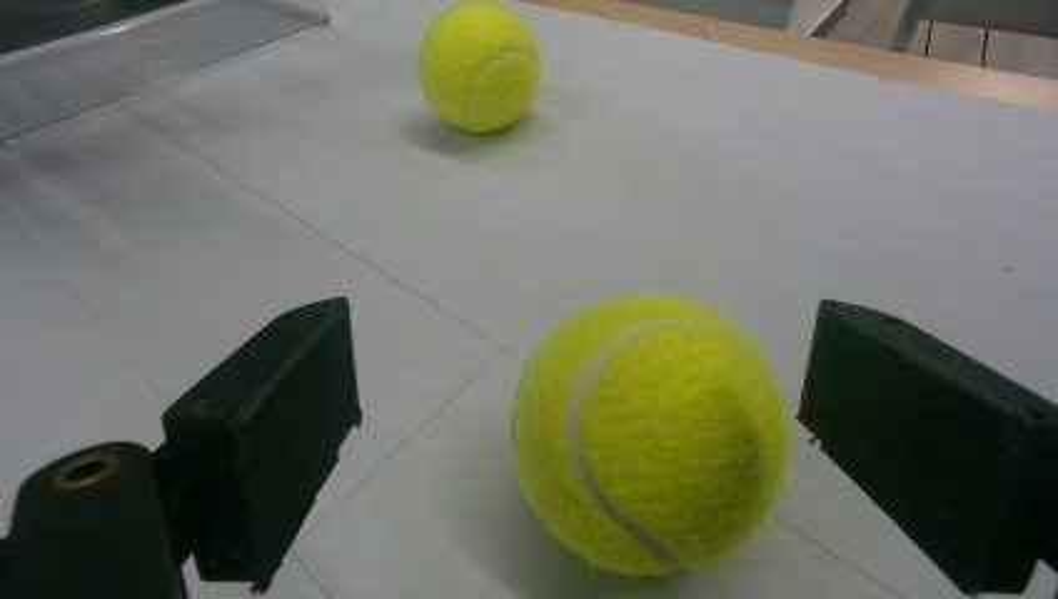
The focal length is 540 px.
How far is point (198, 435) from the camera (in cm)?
6.1
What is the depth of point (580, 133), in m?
0.304
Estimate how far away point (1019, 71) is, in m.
1.643
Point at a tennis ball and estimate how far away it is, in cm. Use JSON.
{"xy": [652, 425], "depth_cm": 10.8}
